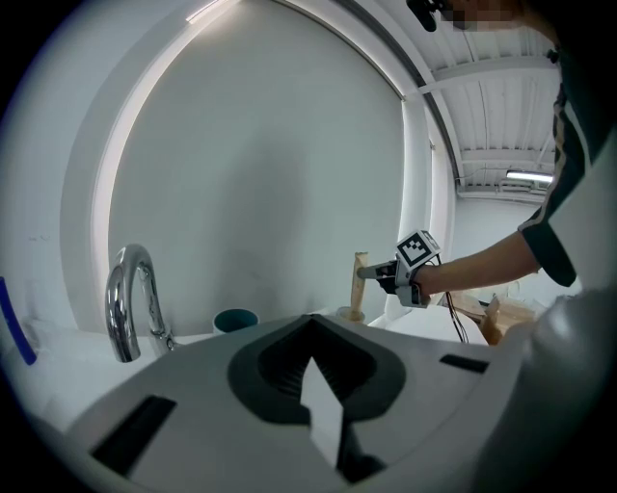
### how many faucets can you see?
just one

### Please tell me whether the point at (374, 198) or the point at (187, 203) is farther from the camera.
The point at (374, 198).

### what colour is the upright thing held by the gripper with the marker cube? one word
beige

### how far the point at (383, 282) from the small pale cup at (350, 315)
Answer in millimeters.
About 133 millimetres.

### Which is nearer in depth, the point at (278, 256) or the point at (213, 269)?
The point at (213, 269).

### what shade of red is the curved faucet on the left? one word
silver

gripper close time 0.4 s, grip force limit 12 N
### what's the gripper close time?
0.4 s

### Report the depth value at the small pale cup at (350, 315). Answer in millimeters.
About 375 millimetres.

